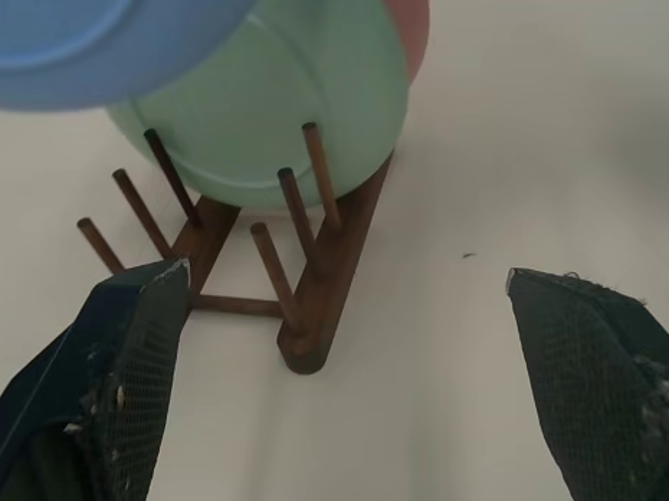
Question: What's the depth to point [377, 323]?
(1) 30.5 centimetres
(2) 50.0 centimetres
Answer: (1)

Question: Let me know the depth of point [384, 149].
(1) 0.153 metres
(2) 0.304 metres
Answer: (2)

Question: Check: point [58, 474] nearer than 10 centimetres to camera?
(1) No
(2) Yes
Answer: (2)

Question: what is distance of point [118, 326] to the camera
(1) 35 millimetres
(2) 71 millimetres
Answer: (2)

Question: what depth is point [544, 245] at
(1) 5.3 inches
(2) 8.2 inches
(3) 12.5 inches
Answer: (3)

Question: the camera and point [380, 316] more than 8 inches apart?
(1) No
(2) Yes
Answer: (2)

